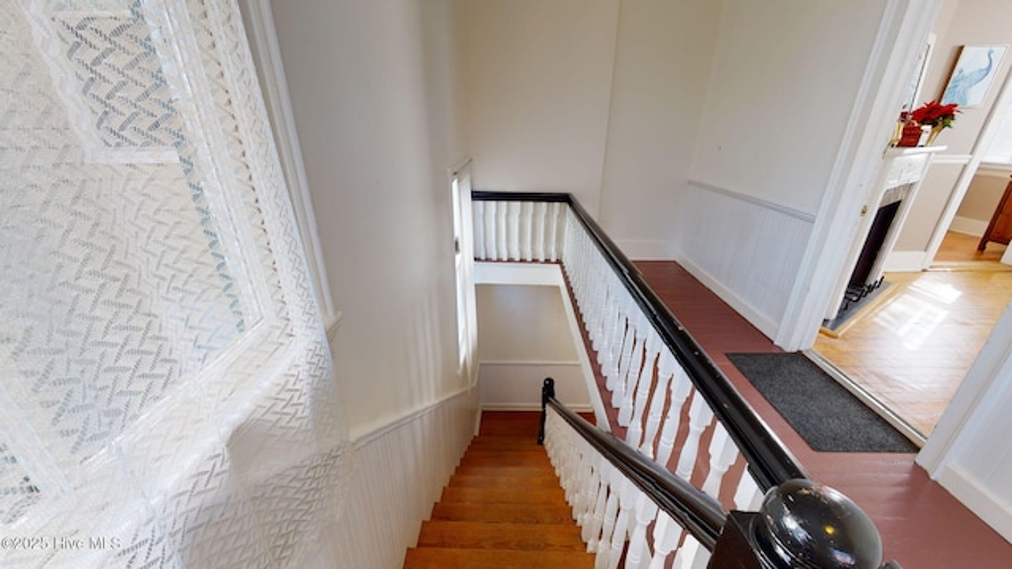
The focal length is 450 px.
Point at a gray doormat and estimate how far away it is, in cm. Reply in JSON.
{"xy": [819, 405], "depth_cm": 209.4}
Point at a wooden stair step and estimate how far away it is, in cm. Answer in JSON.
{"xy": [502, 536], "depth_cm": 197.4}
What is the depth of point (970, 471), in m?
1.620
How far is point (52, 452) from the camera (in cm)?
72.7
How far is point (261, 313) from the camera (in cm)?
101.6
